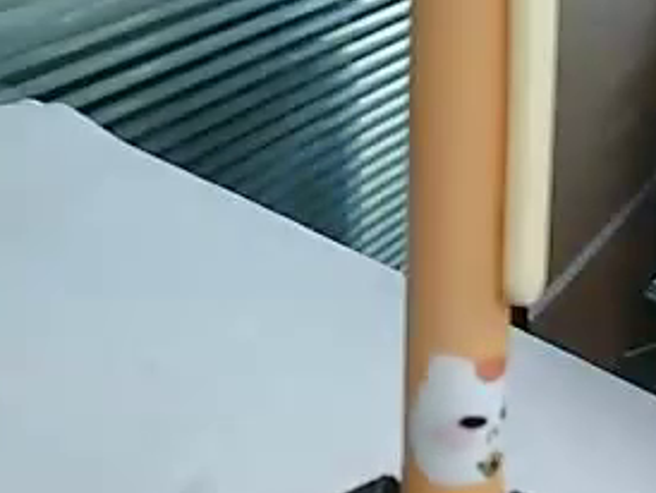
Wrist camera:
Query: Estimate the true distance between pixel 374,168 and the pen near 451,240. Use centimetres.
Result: 107.5 centimetres
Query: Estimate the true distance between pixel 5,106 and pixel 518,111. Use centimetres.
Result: 70.9 centimetres
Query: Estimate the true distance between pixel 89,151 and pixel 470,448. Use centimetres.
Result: 64.2 centimetres
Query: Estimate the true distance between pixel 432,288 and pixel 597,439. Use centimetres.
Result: 44.1 centimetres
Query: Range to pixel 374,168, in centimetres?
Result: 119.0 centimetres
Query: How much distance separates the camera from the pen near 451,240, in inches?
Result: 4.7 inches
